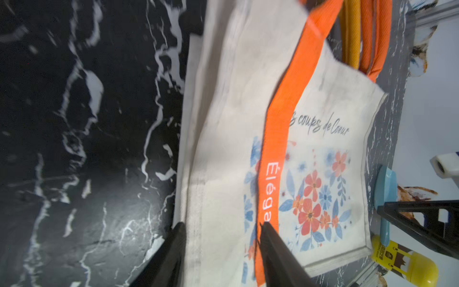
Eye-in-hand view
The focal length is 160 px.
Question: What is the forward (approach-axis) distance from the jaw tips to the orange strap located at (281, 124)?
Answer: 8.6 centimeters ahead.

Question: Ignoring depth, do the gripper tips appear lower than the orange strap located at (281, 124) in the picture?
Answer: Yes.

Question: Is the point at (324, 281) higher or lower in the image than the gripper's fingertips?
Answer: The point at (324, 281) is lower in the image.

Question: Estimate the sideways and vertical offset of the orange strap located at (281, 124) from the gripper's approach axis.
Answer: The gripper should go 5.6 centimeters to the right and 2.9 centimeters up.

